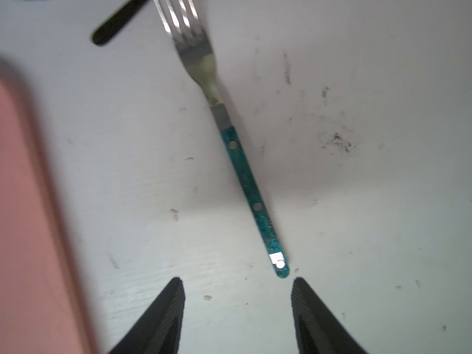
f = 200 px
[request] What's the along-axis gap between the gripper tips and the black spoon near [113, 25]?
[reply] Still 0.107 meters.
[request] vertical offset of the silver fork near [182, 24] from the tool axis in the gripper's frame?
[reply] Shift 0.115 meters up.
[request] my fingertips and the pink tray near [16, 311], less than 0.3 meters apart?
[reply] Yes
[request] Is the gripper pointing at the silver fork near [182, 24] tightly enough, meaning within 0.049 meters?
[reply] No
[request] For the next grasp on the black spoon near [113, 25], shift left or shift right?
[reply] Easy: left.
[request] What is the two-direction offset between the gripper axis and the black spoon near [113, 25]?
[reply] You'd move 0.089 meters left and 0.114 meters up.
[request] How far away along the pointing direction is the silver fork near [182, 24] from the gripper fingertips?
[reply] 0.112 meters in the pointing direction.
